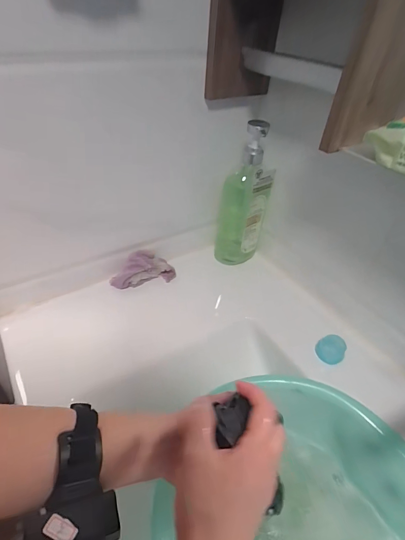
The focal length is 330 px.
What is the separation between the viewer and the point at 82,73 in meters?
0.402

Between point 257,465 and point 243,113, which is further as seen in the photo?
point 243,113

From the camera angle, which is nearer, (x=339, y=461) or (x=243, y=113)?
(x=339, y=461)

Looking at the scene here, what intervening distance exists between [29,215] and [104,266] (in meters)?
0.159

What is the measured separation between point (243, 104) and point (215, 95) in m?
0.056

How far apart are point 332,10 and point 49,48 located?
358 mm

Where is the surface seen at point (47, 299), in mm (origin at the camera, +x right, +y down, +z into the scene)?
(-267, 51, 564)

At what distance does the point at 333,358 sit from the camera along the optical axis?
0.513 metres

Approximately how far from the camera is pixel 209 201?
0.653m

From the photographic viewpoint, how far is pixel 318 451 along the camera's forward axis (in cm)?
49.2

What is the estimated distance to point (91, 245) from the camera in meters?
0.565

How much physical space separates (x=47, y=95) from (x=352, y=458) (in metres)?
0.619

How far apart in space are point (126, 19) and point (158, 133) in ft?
0.507

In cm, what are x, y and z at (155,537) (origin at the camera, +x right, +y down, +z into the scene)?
(-5.6, 31.8, 38.7)

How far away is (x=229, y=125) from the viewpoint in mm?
567

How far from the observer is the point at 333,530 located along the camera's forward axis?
42.9cm

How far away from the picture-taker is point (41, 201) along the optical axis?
0.477 metres

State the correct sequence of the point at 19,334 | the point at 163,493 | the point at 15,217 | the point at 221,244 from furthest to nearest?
the point at 221,244, the point at 19,334, the point at 15,217, the point at 163,493

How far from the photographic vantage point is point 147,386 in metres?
0.559

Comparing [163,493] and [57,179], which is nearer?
[163,493]

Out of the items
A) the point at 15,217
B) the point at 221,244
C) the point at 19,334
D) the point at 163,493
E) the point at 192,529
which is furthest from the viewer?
the point at 221,244

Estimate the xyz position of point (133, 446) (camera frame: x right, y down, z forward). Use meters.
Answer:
(-0.065, 0.165, 0.305)

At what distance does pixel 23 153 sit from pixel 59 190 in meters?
0.076
